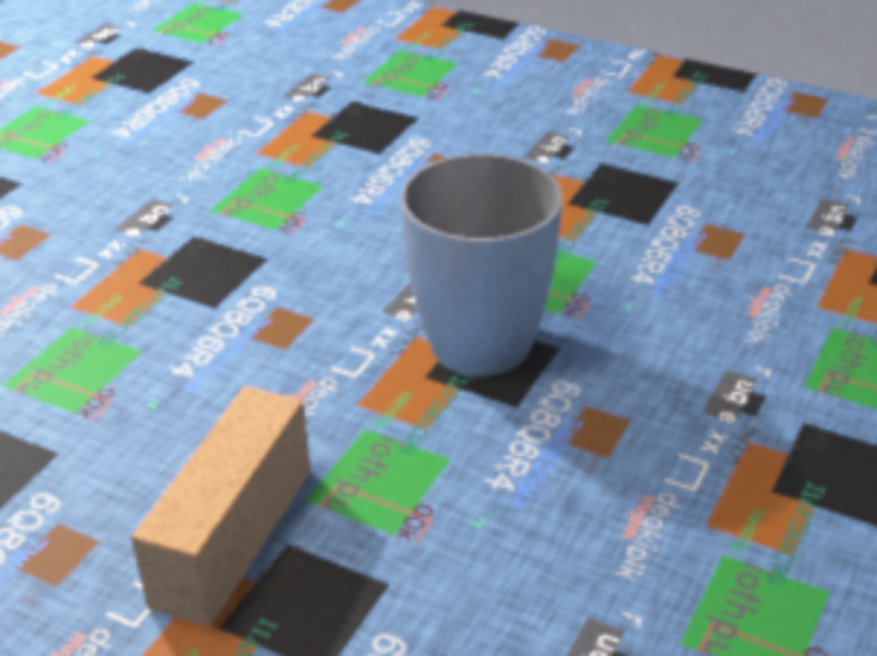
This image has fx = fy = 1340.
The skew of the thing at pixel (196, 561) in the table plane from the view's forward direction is 21°.
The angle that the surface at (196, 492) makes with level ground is 0°.
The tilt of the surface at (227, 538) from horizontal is 89°.
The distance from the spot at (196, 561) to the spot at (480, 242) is 23 cm.
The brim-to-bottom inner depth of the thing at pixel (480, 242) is 11 cm.
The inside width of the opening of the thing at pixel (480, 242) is 9 cm.
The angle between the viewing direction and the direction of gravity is 52°.
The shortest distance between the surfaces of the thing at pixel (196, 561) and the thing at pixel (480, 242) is 11 cm.
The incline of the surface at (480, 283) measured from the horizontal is 86°.
